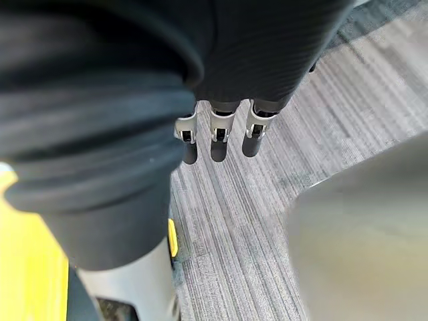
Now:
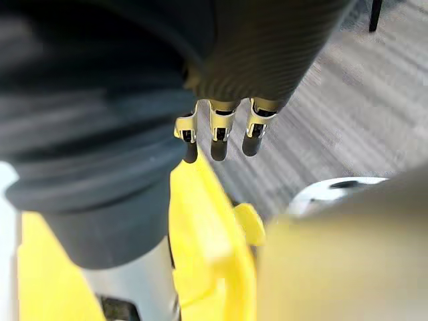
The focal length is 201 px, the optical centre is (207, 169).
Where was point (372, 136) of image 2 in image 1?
[276, 174]
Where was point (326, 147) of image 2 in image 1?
[242, 175]
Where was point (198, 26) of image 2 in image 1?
on the gripper
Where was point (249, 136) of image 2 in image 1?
on the gripper
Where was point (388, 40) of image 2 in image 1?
[316, 87]
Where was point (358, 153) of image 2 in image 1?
[263, 186]
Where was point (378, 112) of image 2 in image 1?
[287, 153]
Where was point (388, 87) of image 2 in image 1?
[301, 133]
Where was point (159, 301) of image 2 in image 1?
on the gripper
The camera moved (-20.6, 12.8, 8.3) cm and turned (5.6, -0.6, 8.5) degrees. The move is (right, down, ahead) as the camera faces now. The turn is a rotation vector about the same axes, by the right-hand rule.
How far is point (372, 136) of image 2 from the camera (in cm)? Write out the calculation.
In image 1: (276, 174)
Lens distortion: small
Without the rotation = (276, 174) rotated by (-5.6, 0.6, -8.5) degrees = (280, 183)
Disparity in x = 280 − 372 = -92 px
Pixels from centre = 280 − 207 = 73 px
Depth = (focal length × move right − pixels from centre × move ahead) ÷ disparity = (201 × (-20.6) − 73 × 8.3) ÷ (-92) = (-4140.6 − 605.9) ÷ (-92) = -4746.5 ÷ (-92) = 51.6 cm
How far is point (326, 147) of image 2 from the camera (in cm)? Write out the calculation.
In image 1: (242, 175)
Lens distortion: small
Without the rotation = (242, 175) rotated by (-5.6, 0.6, -8.5) degrees = (246, 189)
Disparity in x = 246 − 326 = -80 px
Pixels from centre = 246 − 207 = 39 px
Depth = (focal length × move right − pixels from centre × move ahead) ÷ disparity = (201 × (-20.6) − 39 × 8.3) ÷ (-80) = (-4140.6 − 323.7) ÷ (-80) = -4464.3 ÷ (-80) = 55.8 cm
